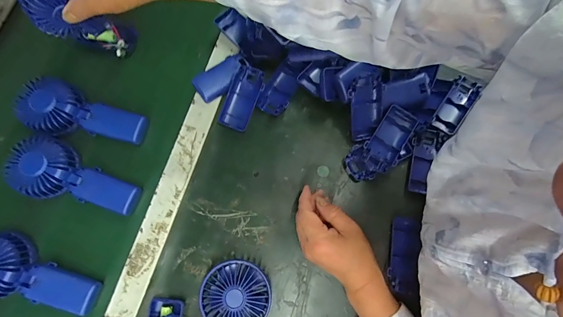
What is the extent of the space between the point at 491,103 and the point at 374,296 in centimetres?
26.1

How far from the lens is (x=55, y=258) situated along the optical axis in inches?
17.30

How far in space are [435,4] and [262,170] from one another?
1.008 feet

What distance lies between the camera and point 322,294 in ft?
1.400

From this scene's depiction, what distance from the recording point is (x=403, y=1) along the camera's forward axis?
0.233m

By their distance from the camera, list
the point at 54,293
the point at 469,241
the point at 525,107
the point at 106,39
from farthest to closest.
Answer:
the point at 106,39 → the point at 54,293 → the point at 469,241 → the point at 525,107

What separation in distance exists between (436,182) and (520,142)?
13.5 cm

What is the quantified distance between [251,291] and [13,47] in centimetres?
54.5

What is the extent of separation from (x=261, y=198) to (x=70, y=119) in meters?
0.300

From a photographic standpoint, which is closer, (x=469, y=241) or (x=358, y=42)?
(x=469, y=241)

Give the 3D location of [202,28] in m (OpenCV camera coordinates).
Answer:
(-0.129, -0.212, 0.518)

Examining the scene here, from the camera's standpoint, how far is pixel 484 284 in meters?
0.265

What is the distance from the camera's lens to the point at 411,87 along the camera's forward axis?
446 mm

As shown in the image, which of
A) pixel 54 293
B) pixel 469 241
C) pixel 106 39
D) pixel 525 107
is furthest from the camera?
pixel 106 39

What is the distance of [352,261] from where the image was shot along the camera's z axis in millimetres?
377

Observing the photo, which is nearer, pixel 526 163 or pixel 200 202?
pixel 526 163

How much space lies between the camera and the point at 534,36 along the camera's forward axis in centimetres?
17.4

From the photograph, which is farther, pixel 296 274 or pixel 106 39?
pixel 106 39

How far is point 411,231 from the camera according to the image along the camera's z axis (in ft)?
1.430

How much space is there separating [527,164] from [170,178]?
16.03 inches

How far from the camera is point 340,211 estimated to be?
1.320ft

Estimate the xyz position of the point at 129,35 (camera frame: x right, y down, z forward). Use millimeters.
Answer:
(-234, -189, 489)

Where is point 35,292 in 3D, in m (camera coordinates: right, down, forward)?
(-0.318, 0.173, 0.410)
